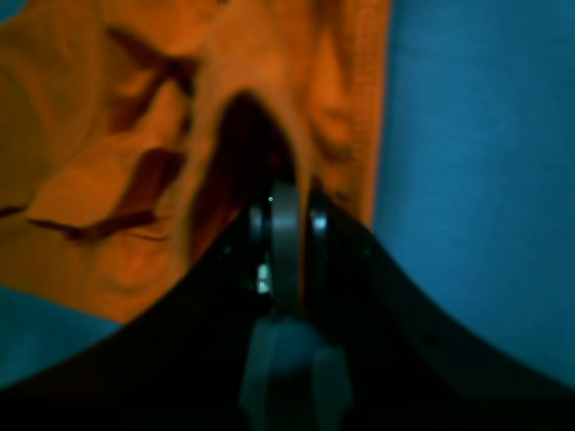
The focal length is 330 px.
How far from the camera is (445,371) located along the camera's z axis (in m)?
0.049

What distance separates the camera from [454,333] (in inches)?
2.23

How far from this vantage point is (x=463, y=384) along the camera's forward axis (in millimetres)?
46

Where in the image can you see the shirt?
(62, 179)

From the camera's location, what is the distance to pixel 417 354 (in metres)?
0.052

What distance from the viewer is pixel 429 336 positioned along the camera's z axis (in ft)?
0.184

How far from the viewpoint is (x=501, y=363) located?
50 millimetres

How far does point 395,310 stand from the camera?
6.2 cm

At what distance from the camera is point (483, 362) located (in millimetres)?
50
